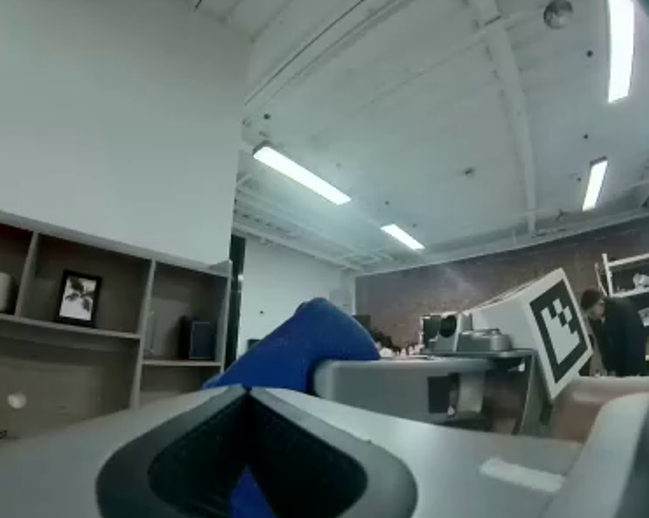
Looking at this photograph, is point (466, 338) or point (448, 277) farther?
point (448, 277)

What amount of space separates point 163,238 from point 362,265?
5.57 meters

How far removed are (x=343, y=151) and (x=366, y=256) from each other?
3126 mm

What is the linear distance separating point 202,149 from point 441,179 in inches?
122.30

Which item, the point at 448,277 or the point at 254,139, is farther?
the point at 448,277

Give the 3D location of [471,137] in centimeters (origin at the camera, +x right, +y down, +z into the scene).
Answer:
(158.1, -122.9, 262.1)

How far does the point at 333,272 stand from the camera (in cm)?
613.6

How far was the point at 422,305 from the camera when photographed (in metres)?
5.32

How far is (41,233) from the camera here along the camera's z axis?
37.5cm

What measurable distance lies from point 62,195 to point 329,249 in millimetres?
4875

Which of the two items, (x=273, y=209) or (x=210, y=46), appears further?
(x=273, y=209)

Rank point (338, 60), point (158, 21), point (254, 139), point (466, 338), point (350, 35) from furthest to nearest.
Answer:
point (254, 139) > point (338, 60) > point (350, 35) > point (158, 21) > point (466, 338)

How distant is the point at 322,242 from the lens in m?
5.03

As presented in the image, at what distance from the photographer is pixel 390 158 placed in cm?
292.7

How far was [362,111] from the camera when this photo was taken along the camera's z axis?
227.1 cm

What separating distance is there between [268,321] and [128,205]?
3.96 metres

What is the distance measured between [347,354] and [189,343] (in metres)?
0.69

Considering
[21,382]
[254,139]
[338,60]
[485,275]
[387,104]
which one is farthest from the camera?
[485,275]

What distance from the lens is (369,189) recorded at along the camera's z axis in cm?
348.8

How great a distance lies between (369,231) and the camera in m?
4.68

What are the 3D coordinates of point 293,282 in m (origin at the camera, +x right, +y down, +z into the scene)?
(-0.596, 0.458, 5.091)

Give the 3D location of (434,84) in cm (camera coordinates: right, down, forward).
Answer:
(99.3, -142.1, 202.7)

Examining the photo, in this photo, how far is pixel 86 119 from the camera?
603 millimetres
